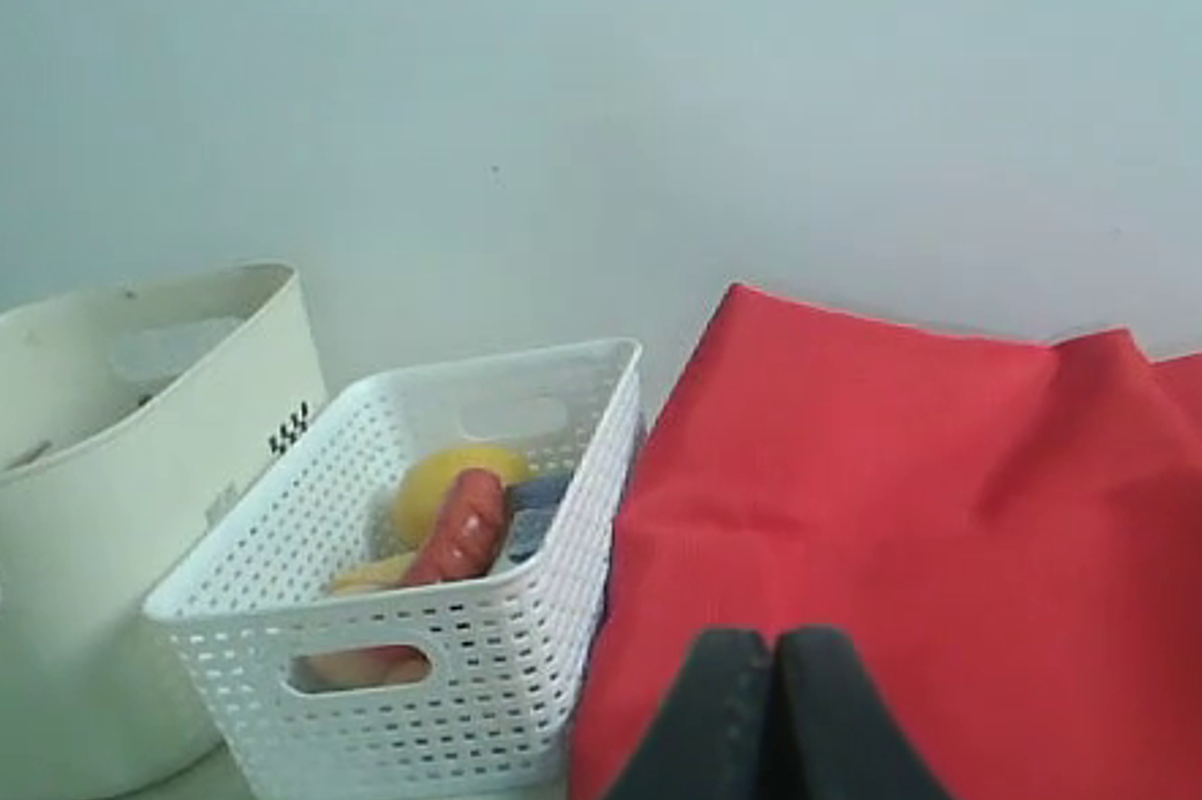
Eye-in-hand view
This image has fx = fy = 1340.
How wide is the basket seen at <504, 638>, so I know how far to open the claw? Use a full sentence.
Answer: The width of the basket seen at <504, 638> is 6.3in.
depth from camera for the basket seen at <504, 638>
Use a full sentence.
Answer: Relative to the camera, the basket seen at <504, 638> sits at a depth of 17.6in.
